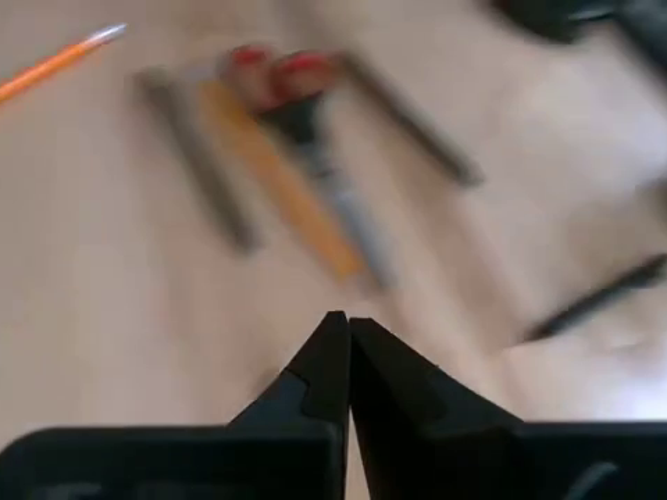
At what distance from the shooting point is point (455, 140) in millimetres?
324

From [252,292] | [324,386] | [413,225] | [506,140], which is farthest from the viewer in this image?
[506,140]

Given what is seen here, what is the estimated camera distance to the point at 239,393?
0.190 m

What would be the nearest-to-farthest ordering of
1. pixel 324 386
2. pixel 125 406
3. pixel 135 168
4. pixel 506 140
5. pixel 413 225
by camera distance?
1. pixel 324 386
2. pixel 125 406
3. pixel 135 168
4. pixel 413 225
5. pixel 506 140

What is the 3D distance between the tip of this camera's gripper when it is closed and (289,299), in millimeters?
115

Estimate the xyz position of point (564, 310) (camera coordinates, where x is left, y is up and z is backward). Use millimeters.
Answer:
(-132, -35, -264)

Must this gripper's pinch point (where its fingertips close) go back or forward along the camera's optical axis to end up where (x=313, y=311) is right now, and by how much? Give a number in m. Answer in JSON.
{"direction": "forward", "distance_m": 0.112}

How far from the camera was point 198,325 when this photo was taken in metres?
0.202

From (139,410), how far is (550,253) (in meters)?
0.247

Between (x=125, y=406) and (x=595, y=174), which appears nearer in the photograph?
(x=125, y=406)

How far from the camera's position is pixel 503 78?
387 millimetres

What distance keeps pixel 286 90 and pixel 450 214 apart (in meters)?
0.133

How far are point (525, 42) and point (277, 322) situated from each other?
37.9 centimetres

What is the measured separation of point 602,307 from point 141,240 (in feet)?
0.859

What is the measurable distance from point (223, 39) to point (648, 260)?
12.90 inches

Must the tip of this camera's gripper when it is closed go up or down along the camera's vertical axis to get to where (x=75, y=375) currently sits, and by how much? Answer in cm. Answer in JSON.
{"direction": "down", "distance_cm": 3.2}

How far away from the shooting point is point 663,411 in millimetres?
244

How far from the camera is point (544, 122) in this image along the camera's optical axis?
14.37 inches

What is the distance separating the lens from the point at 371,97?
32.7cm

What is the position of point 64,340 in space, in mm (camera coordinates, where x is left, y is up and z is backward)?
(113, -38, -183)

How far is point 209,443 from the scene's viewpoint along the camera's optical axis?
0.034 metres

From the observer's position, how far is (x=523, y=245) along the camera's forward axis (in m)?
0.285

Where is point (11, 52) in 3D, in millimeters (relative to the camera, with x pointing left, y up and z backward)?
(195, 120, -260)

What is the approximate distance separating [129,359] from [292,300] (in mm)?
78

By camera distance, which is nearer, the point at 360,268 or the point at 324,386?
the point at 324,386

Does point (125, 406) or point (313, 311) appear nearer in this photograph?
point (125, 406)

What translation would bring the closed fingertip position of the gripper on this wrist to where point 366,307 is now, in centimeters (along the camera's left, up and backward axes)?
(-1.2, -1.0, -12.1)
